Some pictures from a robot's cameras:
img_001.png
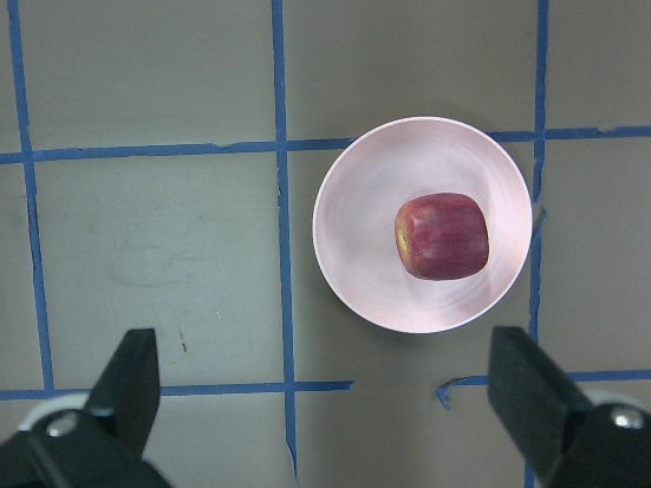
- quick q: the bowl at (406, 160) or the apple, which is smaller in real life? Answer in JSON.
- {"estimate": "apple"}
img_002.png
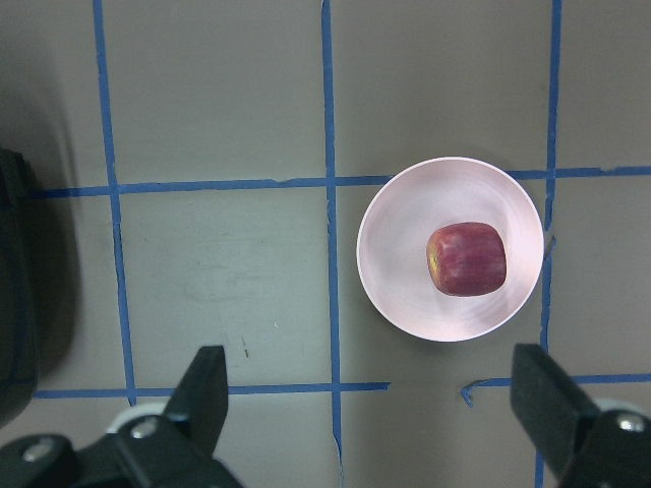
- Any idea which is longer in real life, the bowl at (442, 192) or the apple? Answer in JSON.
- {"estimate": "bowl"}
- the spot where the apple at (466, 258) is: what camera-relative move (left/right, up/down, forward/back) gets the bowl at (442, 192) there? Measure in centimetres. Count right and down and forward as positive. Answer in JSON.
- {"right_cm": 0.8, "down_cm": 6.9, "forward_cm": -6.4}
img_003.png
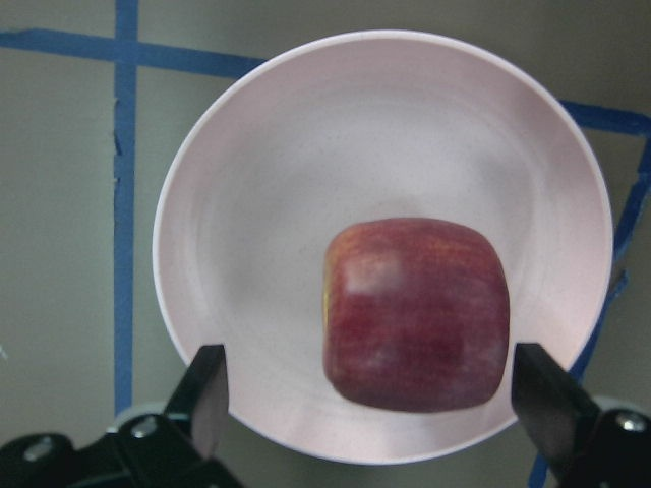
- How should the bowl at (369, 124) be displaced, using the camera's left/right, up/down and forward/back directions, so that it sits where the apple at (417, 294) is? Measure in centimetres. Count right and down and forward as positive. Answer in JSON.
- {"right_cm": 1.2, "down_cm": 6.8, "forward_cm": -4.9}
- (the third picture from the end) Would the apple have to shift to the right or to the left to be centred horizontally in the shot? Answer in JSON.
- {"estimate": "left"}
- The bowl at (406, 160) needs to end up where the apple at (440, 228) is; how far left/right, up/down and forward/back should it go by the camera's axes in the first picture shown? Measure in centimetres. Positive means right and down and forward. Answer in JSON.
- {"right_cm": 1.3, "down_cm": 6.0, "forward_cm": -6.4}
